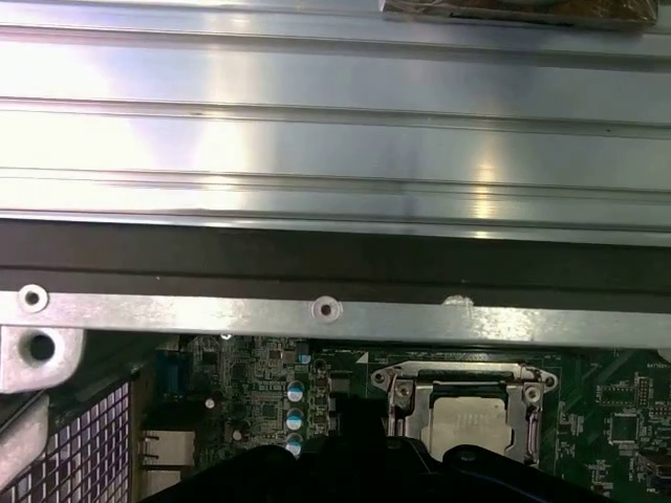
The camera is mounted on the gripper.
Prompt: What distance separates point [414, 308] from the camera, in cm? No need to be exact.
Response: About 7 centimetres.

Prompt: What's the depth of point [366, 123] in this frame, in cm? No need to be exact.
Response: About 24 centimetres.

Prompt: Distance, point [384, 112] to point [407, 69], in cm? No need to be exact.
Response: About 3 centimetres.

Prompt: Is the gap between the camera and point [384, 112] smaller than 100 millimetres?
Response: No.

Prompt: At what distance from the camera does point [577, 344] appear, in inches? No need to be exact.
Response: About 3 inches.

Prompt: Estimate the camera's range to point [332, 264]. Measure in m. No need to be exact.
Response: About 0.07 metres.

